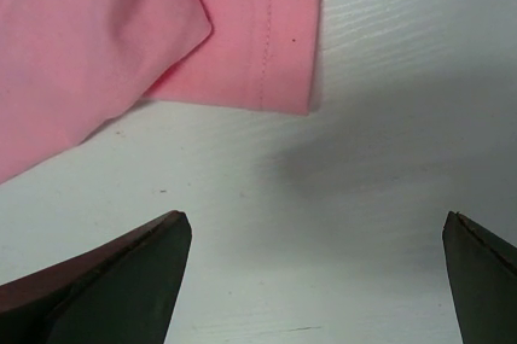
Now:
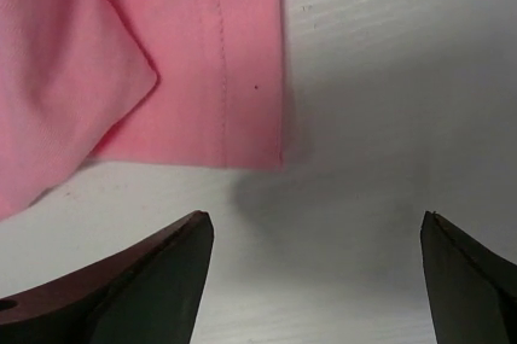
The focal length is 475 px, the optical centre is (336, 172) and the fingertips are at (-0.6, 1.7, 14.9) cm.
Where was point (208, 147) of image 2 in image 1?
[248, 91]
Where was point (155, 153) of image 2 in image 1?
[203, 94]
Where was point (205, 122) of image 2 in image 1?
[249, 69]
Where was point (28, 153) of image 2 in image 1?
[99, 83]
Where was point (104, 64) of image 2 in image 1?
[173, 11]
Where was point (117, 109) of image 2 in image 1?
[177, 51]
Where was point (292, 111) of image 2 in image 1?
[321, 64]
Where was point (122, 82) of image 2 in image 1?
[184, 28]
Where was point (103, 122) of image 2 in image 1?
[164, 61]
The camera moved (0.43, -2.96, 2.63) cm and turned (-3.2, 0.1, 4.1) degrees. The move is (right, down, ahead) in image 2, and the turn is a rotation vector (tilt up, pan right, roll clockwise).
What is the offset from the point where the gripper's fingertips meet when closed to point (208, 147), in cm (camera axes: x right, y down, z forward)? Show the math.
Same point in image 1: (248, 91)
Lens distortion: small
With the camera's turn undone = (248, 91) rotated by (3.2, -0.1, -4.1) degrees = (240, 70)
Parallax in y = 70 - 147 = -77 px
Pixels from centre = 70 - 172 = -102 px
Depth = (focal length * move down - pixels from centre * move ahead) / parallax = (475 * (-2.96) - (-102) * 2.63) / (-77) = (-1406 - (-268.26)) / (-77) = -1137.74 / (-77) = 14.8 cm
Right of the camera = (x - centre x) * depth / focal length = (208 - 336) * 14.8 / 475 = -4.0 cm
Down from the camera = (y - centre y) * depth / focal length = (147 - 172) * 14.8 / 475 = -0.8 cm
Offset = (right, down, depth) - fingertips = (-4.0, -0.8, 14.8) - (-0.6, 1.7, 14.9) = (-3.4, -2.5, -0.1) cm
If I closed now, would that point be between the fingertips? no
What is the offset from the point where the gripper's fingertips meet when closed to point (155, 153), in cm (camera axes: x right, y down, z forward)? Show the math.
Same point in image 1: (203, 94)
Lens distortion: small
With the camera's turn undone = (203, 94) rotated by (3.2, -0.1, -4.1) degrees = (194, 76)
Parallax in y = 76 - 153 = -77 px
Pixels from centre = 76 - 172 = -96 px
Depth = (focal length * move down - pixels from centre * move ahead) / parallax = (475 * (-2.96) - (-96) * 2.63) / (-77) = (-1406 - (-252.48)) / (-77) = -1153.52 / (-77) = 15.0 cm
Right of the camera = (x - centre x) * depth / focal length = (155 - 336) * 15.0 / 475 = -5.7 cm
Down from the camera = (y - centre y) * depth / focal length = (153 - 172) * 15.0 / 475 = -0.6 cm
Offset = (right, down, depth) - fingertips = (-5.7, -0.6, 15.0) - (-0.6, 1.7, 14.9) = (-5.1, -2.3, 0.1) cm
If I closed now, would that point be between the fingertips? no
